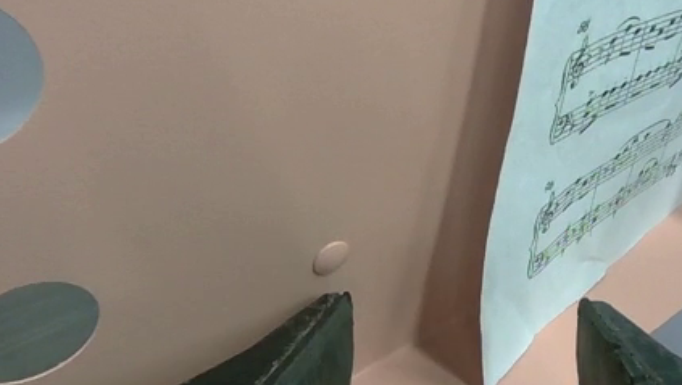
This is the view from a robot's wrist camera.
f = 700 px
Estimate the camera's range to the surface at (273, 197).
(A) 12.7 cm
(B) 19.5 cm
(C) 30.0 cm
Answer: A
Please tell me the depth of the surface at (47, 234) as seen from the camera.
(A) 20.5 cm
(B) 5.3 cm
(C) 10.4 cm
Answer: C
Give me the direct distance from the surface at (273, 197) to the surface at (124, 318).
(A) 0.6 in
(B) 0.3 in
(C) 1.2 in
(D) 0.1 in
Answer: C
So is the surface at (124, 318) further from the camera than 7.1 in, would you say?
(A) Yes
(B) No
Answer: B
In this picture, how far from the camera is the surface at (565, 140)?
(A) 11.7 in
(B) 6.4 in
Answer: B
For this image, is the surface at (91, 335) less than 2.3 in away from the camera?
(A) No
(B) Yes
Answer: A
